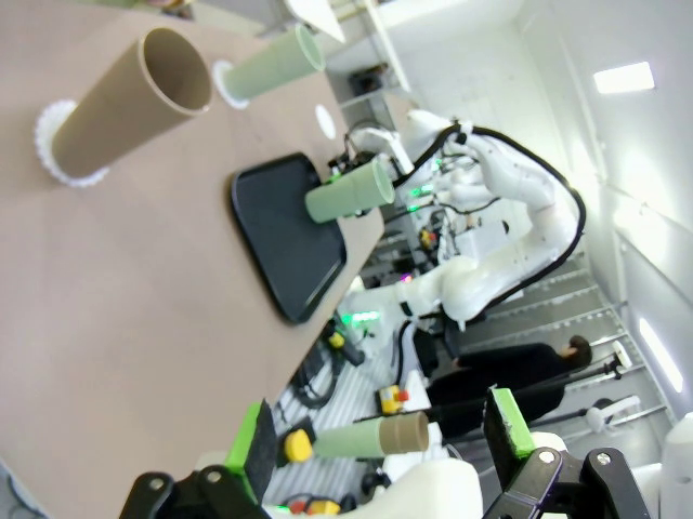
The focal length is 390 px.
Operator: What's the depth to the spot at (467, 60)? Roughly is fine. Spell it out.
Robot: four hundred seventy-four centimetres
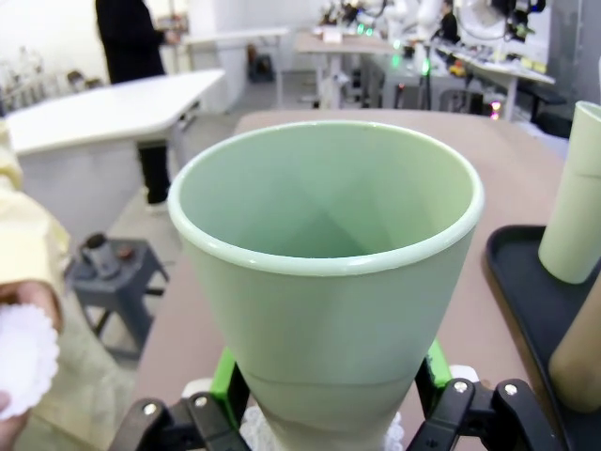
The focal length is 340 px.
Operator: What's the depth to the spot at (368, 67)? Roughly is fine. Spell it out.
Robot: two hundred thirty-seven centimetres
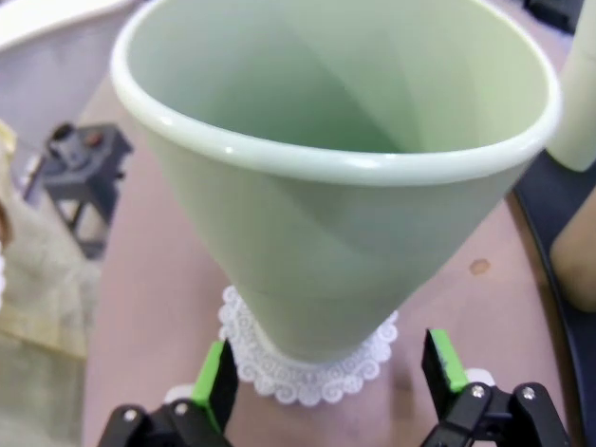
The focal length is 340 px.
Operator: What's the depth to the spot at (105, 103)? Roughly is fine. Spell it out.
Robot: one hundred sixty-nine centimetres
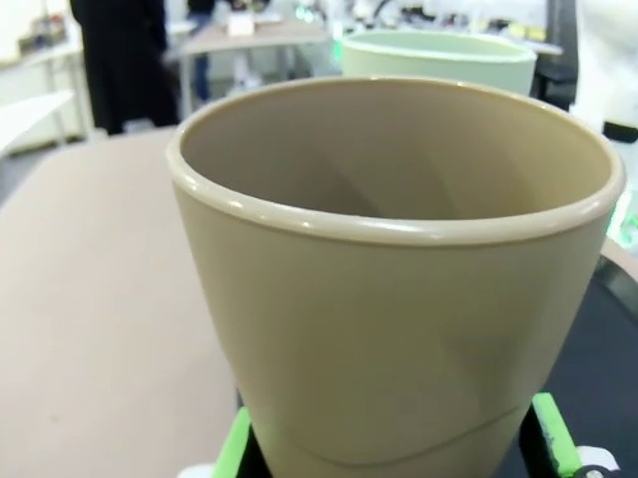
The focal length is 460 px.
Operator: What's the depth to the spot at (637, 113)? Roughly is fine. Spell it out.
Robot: fifty centimetres
